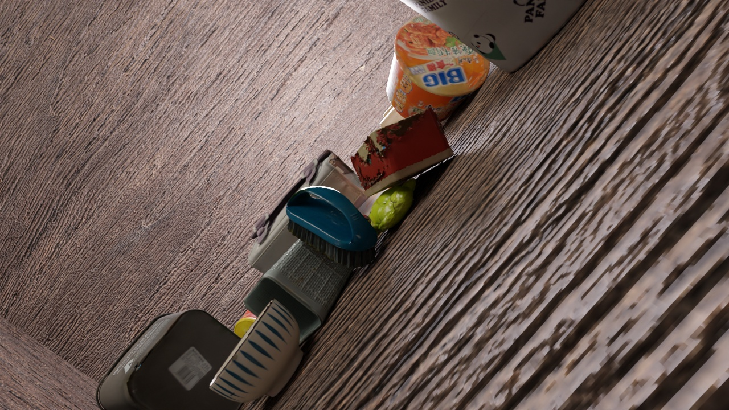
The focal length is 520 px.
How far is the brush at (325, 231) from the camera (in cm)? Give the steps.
Opposite edges: (289, 199), (375, 256)
Real size parallel to the image plane ≈ 12.1 cm
Size in pixels = √((375 − 289)² + (256 − 199)²) = 103 px
Depth = focal length × real size ÷ size in pixels = 520 × 12.1 ÷ 103 = 61.1 cm
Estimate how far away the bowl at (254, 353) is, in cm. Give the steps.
Opposite edges: (288, 310), (225, 397)
Real size parallel to the image plane ≈ 12.0 cm
Size in pixels = √((288 − 225)² + (397 − 310)²) = 107 px
Depth = focal length × real size ÷ size in pixels = 520 × 12.0 ÷ 107 = 58.3 cm
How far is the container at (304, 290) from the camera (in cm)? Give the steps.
Opposite edges: (300, 240), (255, 314)
Real size parallel to the image plane ≈ 11.0 cm
Size in pixels = √((300 − 255)² + (314 − 240)²) = 87 px
Depth = focal length × real size ÷ size in pixels = 520 × 11.0 ÷ 87 = 65.7 cm
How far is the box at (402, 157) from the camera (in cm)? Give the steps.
Opposite edges: (355, 171), (443, 132)
Real size parallel to the image plane ≈ 12.0 cm
Size in pixels = √((443 − 355)² + (171 − 132)²) = 96 px
Depth = focal length × real size ÷ size in pixels = 520 × 12.0 ÷ 96 = 65.0 cm
